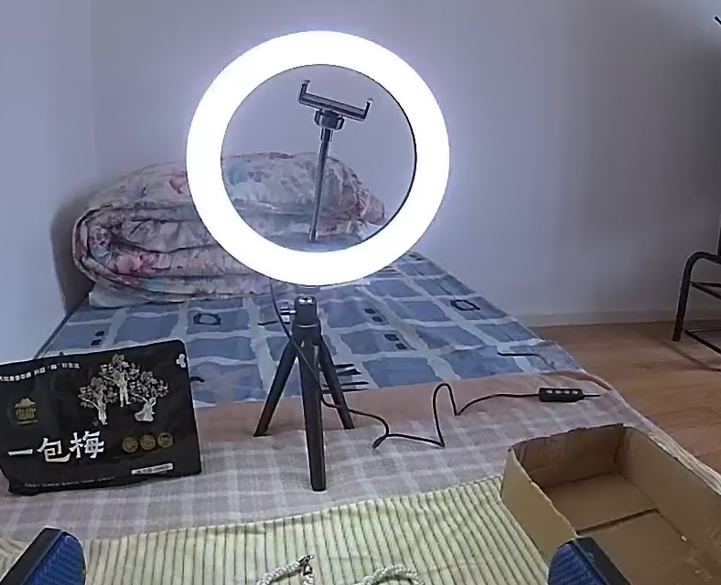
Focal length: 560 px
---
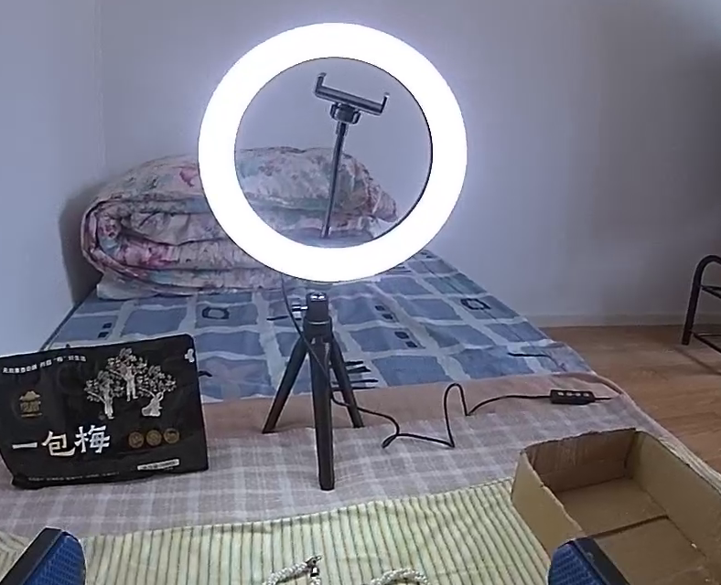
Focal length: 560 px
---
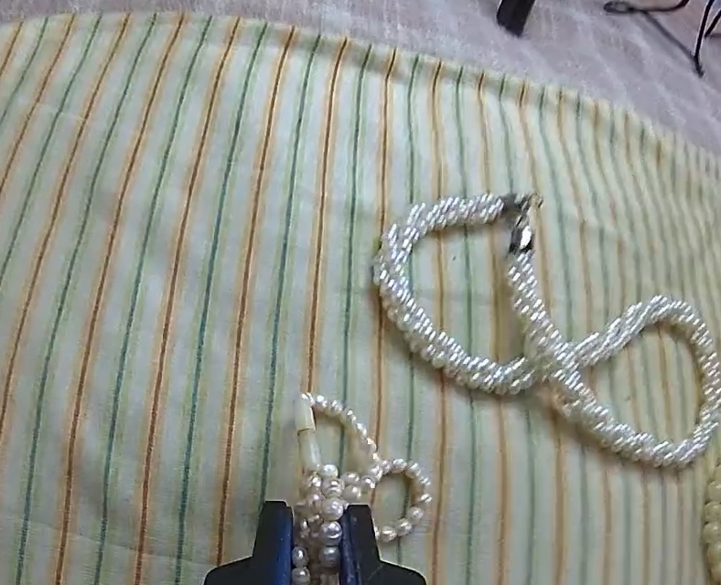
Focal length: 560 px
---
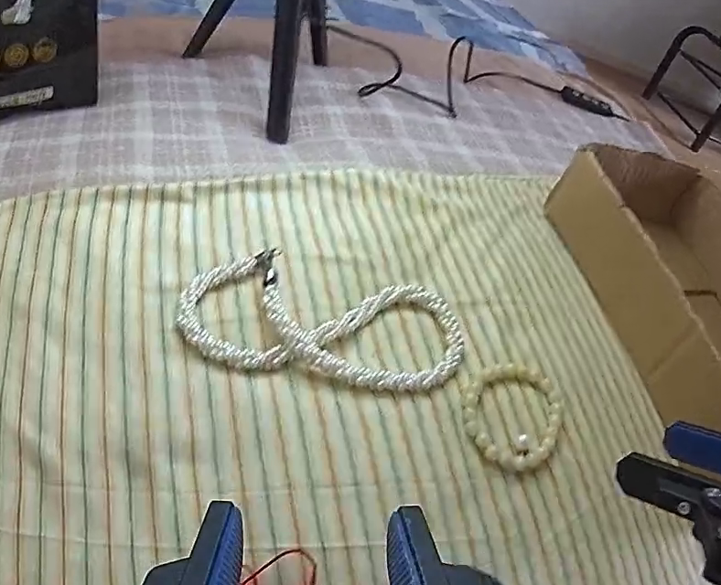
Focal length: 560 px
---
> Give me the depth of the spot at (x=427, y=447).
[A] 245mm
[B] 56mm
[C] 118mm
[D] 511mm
A
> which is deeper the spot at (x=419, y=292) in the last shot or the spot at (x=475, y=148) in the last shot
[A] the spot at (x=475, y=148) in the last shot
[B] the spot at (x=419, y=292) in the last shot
A
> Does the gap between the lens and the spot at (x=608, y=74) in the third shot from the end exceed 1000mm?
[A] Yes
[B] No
A
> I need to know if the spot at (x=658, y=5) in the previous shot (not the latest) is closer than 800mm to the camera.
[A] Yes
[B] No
A
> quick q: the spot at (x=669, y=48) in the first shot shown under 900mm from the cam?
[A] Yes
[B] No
B
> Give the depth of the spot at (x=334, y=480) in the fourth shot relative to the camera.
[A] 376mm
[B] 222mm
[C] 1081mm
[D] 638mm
B
